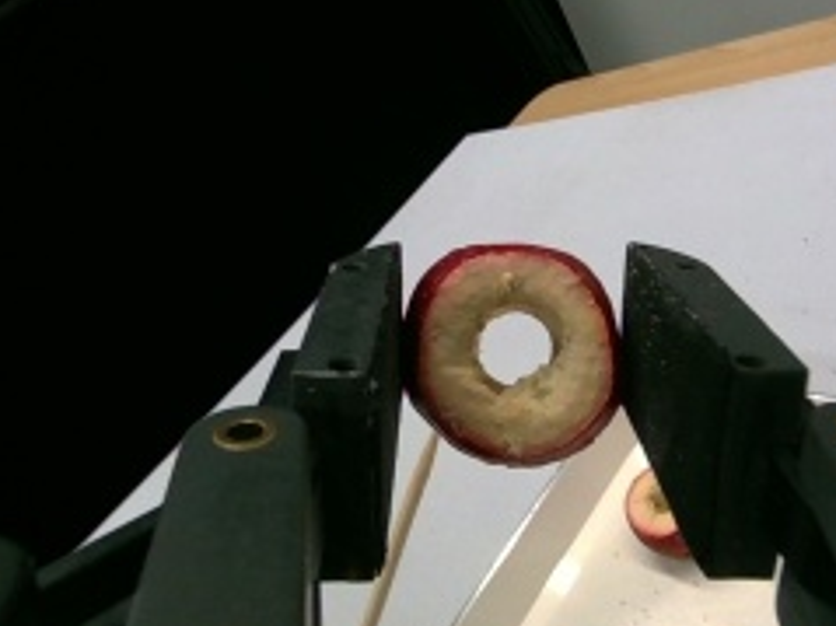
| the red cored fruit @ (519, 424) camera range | 0.08 m |
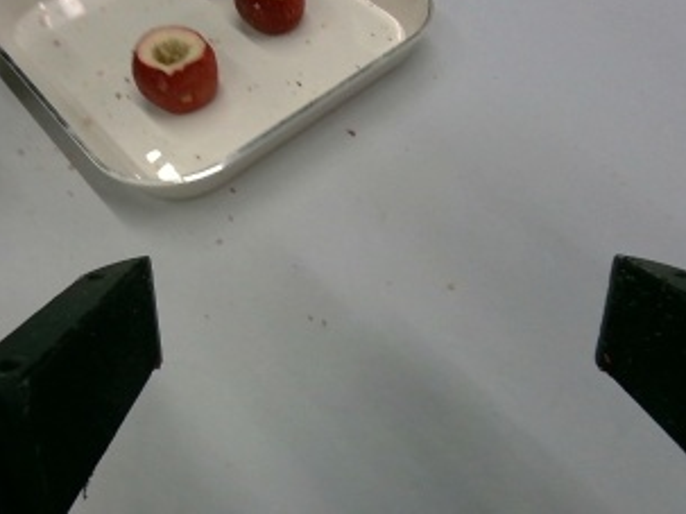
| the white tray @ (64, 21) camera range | 0.21 m |
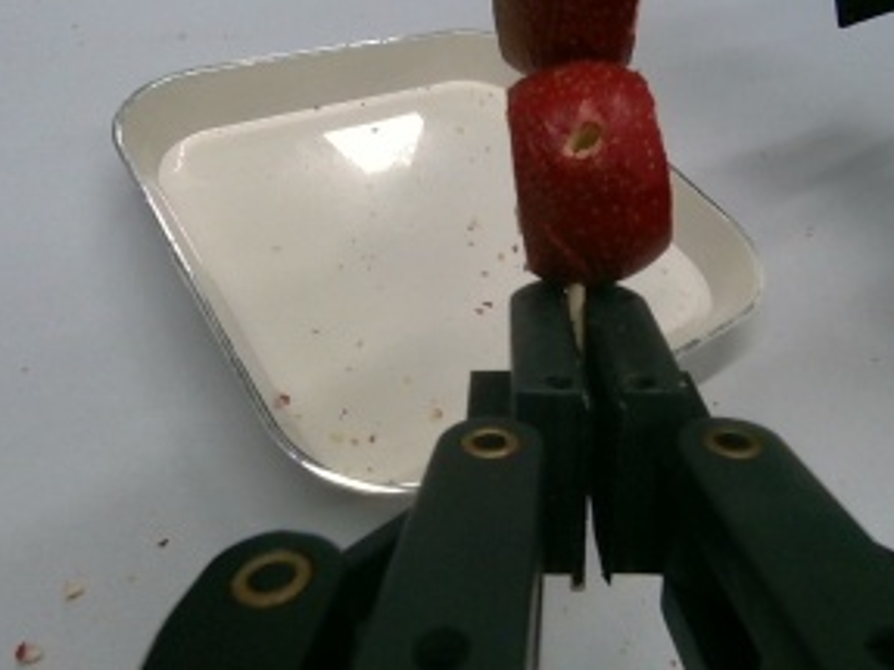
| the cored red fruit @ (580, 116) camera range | 0.09 m |
